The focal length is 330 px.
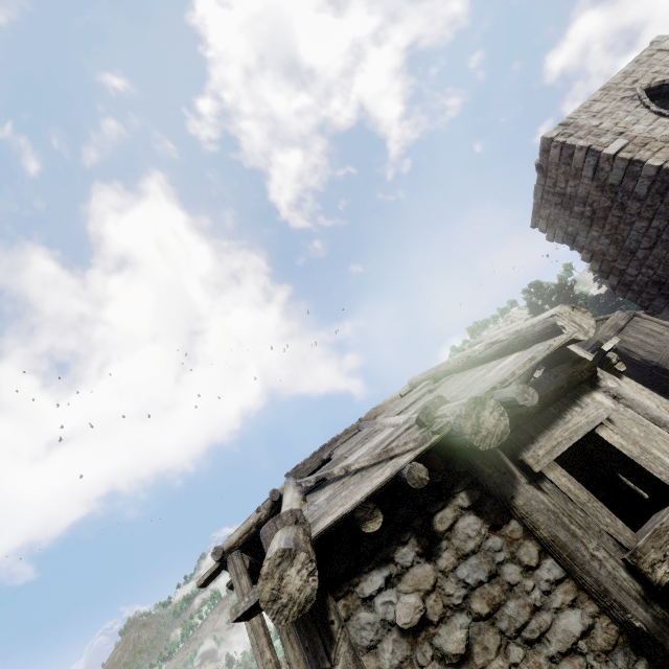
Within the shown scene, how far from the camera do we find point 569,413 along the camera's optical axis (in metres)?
4.51

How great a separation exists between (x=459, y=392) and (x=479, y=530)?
7.39ft

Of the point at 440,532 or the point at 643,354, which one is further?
the point at 643,354

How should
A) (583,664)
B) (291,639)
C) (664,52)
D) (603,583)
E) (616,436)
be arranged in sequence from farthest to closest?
(664,52)
(291,639)
(616,436)
(603,583)
(583,664)

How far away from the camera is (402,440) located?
15.5 feet

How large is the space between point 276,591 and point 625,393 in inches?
192

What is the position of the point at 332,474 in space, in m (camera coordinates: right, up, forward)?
(-0.02, -2.16, 5.17)

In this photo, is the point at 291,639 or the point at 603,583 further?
the point at 291,639

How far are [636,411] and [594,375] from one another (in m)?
0.63

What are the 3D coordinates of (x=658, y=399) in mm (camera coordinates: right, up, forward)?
(6555, -1324, 6777)

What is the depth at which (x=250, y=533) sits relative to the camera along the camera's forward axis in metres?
8.67

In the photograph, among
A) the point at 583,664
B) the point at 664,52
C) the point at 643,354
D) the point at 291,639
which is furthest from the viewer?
the point at 643,354

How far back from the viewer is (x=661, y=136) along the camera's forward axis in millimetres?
10109

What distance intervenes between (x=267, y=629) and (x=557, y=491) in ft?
23.5

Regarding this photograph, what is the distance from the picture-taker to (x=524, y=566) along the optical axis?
3.41 meters

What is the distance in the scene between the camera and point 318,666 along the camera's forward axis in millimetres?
3074

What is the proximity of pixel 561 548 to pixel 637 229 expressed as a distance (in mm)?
12761

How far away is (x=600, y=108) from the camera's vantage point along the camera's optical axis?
11539mm

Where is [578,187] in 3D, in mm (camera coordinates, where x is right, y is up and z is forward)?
(8813, 5303, 12078)

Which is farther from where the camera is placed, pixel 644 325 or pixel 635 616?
pixel 644 325

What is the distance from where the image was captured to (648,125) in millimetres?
10453

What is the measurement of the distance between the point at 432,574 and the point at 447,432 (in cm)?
146

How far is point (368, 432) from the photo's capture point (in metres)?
7.80
